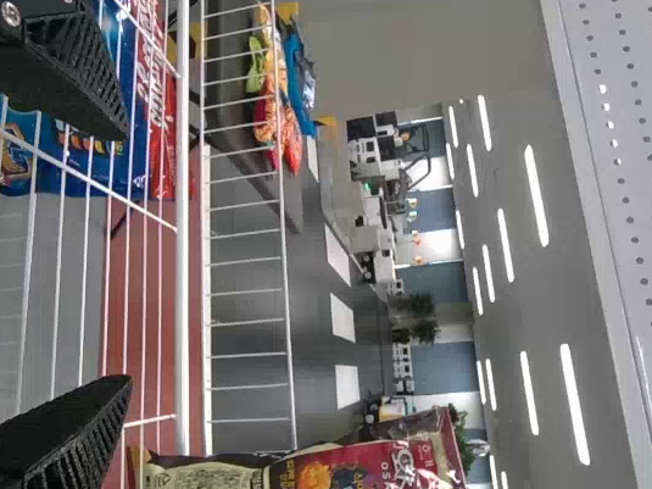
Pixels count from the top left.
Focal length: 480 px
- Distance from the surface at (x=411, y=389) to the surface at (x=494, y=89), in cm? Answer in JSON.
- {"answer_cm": 706.7}
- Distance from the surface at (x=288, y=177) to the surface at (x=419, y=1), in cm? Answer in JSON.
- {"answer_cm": 84.6}
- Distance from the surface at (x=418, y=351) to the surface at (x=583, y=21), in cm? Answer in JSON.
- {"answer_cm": 870.8}
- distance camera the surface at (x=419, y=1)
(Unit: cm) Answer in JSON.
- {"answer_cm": 178.8}
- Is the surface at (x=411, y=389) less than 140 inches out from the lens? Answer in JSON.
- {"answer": false}
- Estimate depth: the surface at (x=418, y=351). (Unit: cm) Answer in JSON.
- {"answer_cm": 870.6}
